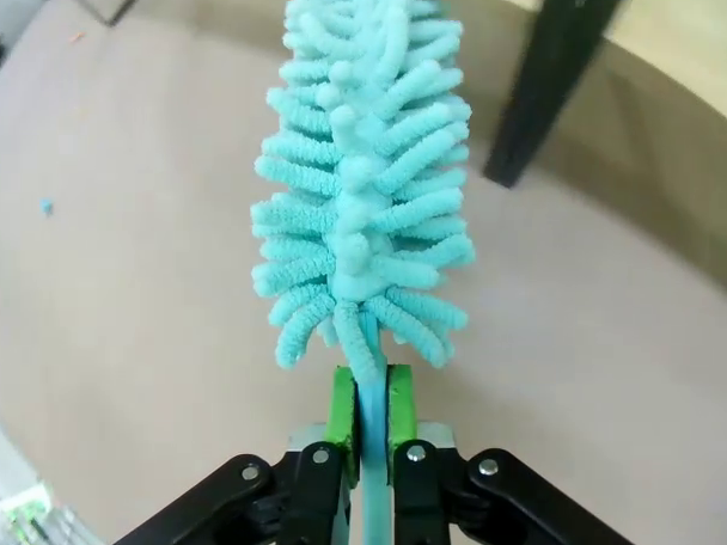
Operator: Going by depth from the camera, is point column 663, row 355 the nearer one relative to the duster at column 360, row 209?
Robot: no
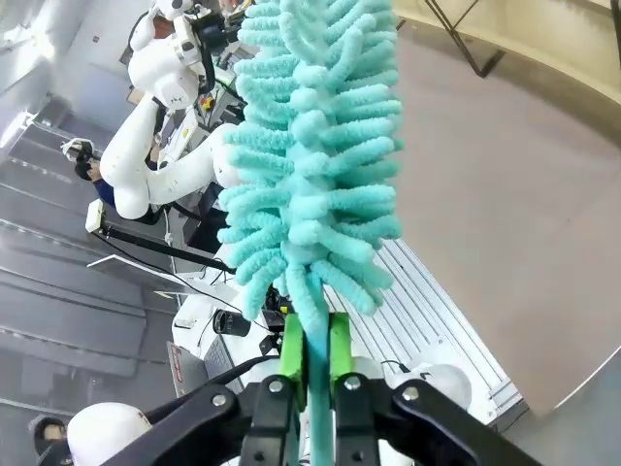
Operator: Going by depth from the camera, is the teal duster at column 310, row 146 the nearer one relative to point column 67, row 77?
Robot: yes
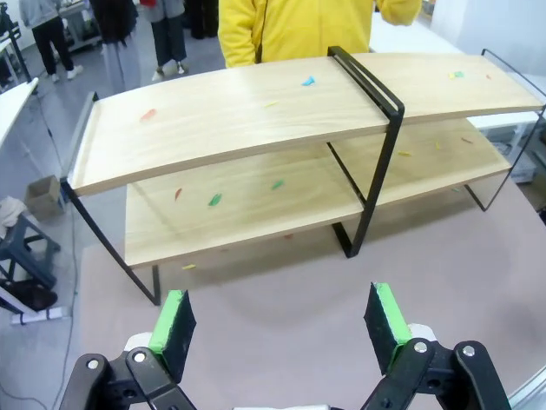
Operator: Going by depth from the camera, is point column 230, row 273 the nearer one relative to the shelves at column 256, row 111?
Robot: no
